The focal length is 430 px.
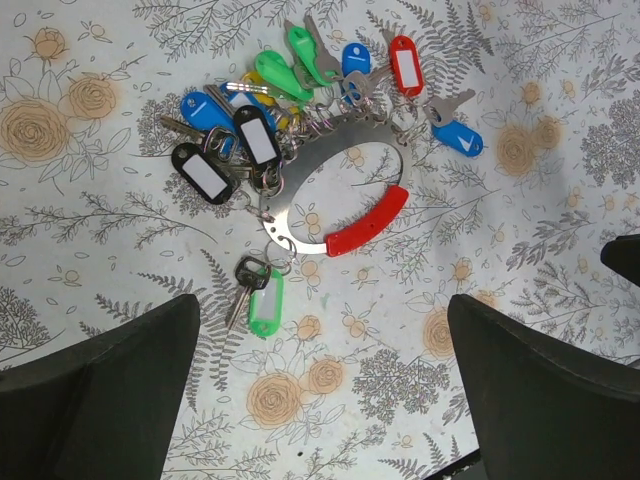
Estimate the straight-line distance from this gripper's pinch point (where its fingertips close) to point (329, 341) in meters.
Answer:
0.18

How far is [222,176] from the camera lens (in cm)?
29.7

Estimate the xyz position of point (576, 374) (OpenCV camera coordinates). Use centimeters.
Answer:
(4.7, 2.4, 7.6)

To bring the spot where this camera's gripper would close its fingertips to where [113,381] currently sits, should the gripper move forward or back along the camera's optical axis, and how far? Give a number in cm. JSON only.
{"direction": "back", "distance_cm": 5.8}

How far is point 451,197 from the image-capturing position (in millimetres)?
356

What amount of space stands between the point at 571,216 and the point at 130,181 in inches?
14.81

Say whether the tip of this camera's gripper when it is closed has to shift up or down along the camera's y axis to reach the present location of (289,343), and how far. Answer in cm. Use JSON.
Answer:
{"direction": "down", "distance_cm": 5.6}

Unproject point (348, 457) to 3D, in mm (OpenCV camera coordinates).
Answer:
(22, 168, 328)

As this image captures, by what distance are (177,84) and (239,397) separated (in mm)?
222

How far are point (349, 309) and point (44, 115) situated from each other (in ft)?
0.80

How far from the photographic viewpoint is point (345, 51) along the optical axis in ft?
1.08

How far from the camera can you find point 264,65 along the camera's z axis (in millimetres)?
294

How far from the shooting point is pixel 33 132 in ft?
0.89

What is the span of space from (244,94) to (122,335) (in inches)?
9.23

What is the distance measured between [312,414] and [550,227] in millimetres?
268

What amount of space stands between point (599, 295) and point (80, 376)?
45.2 cm

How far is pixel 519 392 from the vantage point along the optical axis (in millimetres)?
94

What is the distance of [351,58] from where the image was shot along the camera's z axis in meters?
0.33

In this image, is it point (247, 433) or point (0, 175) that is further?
point (247, 433)

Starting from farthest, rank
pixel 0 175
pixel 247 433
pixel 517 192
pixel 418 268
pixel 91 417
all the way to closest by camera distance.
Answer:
pixel 517 192
pixel 418 268
pixel 247 433
pixel 0 175
pixel 91 417

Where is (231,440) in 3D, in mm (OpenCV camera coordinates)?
(-63, 142, 303)

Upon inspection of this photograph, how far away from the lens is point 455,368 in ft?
1.17

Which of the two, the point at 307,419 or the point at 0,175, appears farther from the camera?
the point at 307,419

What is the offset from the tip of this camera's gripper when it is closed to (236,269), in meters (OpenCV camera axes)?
(-0.061, 0.001, 0.156)

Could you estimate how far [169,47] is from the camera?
29.4 centimetres

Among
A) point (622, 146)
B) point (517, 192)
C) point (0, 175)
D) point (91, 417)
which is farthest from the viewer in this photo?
point (622, 146)

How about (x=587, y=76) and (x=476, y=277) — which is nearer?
(x=476, y=277)
